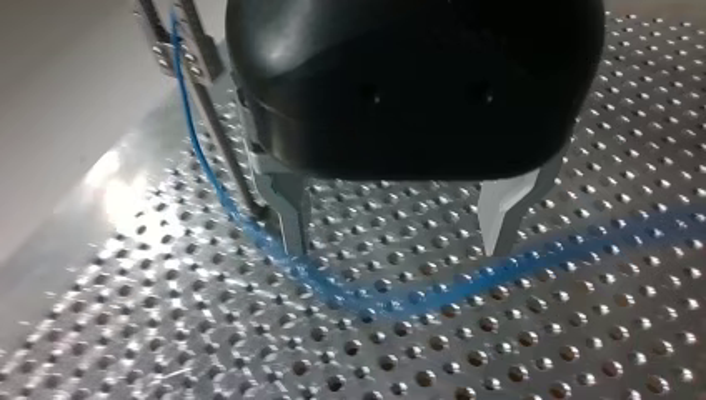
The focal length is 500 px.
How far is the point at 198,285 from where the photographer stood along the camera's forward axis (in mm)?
301

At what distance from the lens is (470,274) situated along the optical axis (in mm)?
282

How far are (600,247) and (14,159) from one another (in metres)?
0.422

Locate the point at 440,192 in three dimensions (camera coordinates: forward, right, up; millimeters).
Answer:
(320, 53, 12)

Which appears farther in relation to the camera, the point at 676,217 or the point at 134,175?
the point at 134,175

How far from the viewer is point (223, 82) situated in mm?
417

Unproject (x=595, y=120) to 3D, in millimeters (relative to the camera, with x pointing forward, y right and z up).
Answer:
(346, 162, 62)

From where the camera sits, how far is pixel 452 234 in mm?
300

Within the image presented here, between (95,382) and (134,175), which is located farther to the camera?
(134,175)

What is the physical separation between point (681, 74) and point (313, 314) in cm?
31.4

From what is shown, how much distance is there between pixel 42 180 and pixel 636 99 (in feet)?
1.419

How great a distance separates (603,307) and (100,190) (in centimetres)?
32.4

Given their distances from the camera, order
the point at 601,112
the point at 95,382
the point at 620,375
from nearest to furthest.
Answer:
1. the point at 620,375
2. the point at 95,382
3. the point at 601,112

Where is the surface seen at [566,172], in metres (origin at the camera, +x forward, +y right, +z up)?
(0.321, 0.132, 0.025)

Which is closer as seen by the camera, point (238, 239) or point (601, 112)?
point (238, 239)

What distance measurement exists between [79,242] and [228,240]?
0.325 ft

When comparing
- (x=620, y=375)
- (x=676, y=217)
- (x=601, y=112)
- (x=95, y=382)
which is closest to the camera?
(x=620, y=375)

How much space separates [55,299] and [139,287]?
50 mm

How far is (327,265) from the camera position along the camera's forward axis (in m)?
0.296

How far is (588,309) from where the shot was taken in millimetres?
263

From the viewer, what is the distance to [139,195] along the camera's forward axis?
34.7cm

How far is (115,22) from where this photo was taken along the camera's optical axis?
1.673 ft

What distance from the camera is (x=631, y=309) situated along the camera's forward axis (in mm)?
261
